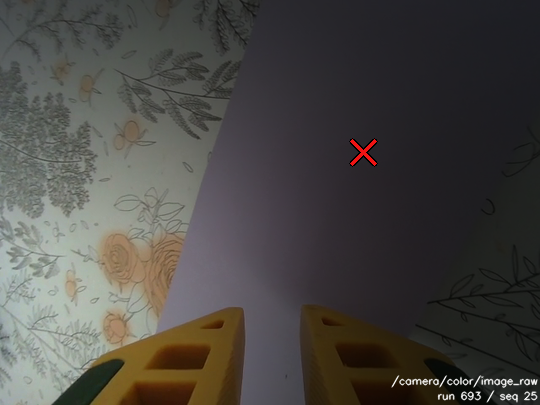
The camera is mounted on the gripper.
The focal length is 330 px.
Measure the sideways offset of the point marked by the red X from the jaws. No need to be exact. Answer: 1 in right
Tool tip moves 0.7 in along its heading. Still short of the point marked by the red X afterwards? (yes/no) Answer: yes
